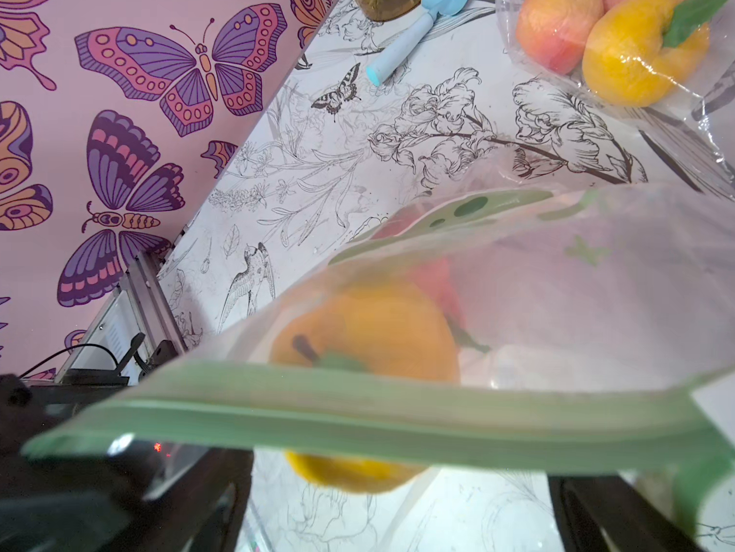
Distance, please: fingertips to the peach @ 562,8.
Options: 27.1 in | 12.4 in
12.4 in
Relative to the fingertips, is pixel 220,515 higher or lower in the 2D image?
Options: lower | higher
lower
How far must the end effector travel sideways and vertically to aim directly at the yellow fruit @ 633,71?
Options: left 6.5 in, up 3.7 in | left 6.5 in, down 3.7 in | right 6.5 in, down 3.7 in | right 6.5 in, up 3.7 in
right 6.5 in, up 3.7 in
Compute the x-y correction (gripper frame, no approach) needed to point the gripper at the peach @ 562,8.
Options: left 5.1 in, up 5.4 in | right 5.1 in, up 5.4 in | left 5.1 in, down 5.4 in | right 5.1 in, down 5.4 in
right 5.1 in, up 5.4 in
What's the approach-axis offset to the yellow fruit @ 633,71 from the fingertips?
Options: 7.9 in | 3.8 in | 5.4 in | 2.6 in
7.9 in
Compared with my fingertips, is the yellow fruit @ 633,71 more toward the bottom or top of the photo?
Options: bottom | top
top
